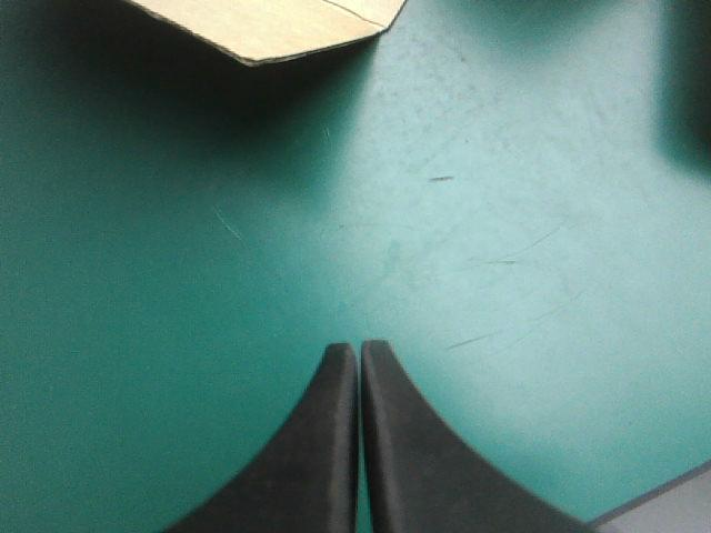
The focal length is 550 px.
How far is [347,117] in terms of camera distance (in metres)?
0.22

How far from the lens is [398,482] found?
6.8cm

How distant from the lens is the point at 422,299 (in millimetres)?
199

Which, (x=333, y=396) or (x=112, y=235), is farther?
(x=112, y=235)

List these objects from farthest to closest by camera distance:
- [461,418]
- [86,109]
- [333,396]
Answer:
[86,109], [461,418], [333,396]

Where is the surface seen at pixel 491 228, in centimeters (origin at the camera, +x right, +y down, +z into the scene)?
(5.1, -0.4, 20.1)

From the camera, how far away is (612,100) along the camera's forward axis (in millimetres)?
206

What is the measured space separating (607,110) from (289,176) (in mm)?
122

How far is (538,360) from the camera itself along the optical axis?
189 mm

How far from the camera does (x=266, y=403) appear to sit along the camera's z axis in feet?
0.65

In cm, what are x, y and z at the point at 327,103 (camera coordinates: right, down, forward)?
(-1.0, -5.4, 22.0)

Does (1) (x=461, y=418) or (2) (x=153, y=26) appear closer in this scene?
(1) (x=461, y=418)

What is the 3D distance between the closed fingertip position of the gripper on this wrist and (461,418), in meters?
0.08

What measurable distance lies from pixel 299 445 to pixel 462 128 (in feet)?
0.52

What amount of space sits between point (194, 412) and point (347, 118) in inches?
4.92

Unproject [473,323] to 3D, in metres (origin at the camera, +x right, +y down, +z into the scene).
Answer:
(0.043, 0.030, 0.195)

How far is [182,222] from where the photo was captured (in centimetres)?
21.6

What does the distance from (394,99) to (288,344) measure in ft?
0.34

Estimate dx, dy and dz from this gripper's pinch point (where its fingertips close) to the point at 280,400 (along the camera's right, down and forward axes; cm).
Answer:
(-2.7, 2.6, 7.7)

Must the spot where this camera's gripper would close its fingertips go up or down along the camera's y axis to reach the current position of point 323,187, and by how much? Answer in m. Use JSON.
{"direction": "up", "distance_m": 0.052}

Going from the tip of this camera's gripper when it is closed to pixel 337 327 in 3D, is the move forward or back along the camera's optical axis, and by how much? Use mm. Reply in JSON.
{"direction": "forward", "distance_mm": 80}

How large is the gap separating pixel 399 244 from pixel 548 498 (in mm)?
97

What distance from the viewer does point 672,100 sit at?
203mm

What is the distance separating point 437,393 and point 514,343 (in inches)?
1.26

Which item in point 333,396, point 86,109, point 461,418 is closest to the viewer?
point 333,396

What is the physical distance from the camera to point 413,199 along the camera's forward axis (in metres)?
0.21
